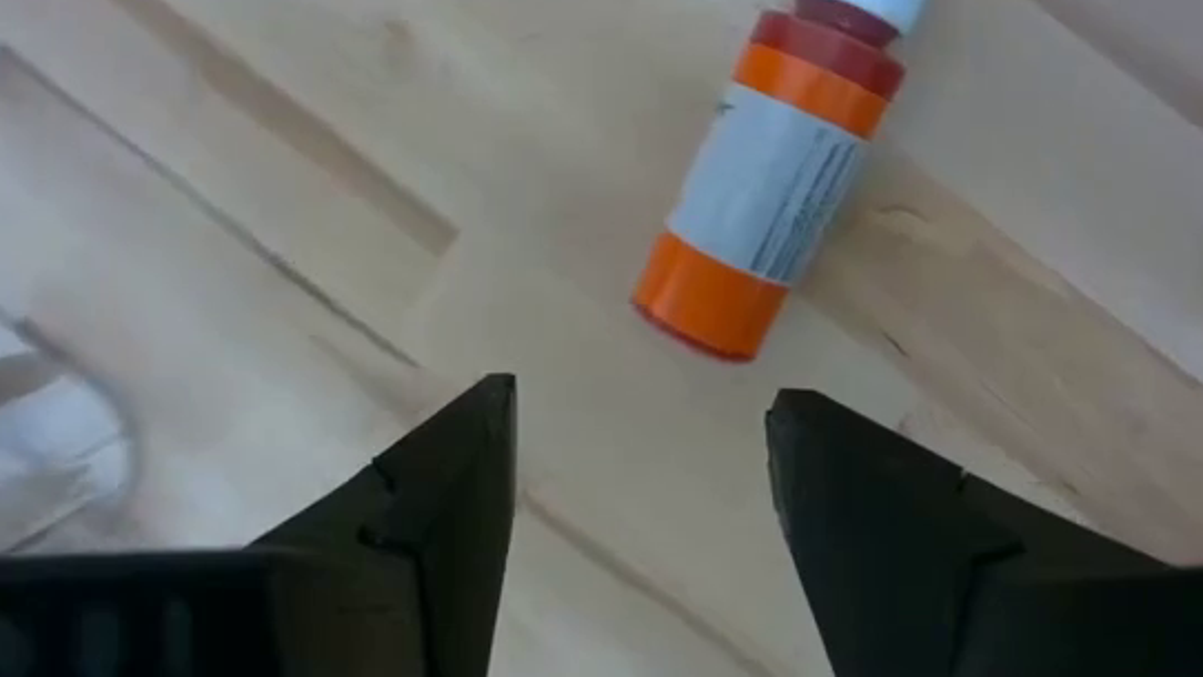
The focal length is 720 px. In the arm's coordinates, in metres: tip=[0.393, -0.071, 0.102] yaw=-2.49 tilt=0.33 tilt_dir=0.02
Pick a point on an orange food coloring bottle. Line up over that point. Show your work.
Orange food coloring bottle: at (780, 167)
Going straight down, the gripper lands at: (698, 329)
Error right in the image ≈ 0.016 m
Error up in the image ≈ 0.036 m
Image right, in the arm's axes = (cos(yaw), sin(yaw)) = (cos(-2.49), sin(-2.49)) = (-0.795, -0.606)
Image up, in the arm's axes = (-sin(yaw), cos(yaw)) = (0.606, -0.795)
Move = error right × image right + error up × image up = 0.016 × (-0.795, -0.606) + 0.036 × (0.606, -0.795) = (0.009, -0.038) m
New position = tip + move = (0.393, -0.071) + (0.009, -0.038) = (0.402, -0.109) m
Distance to move = √(0.009² + (-0.038)²) = 0.039 m
Lined up already (within 0.02 m)? 0.039 ≥ 0.02, so no
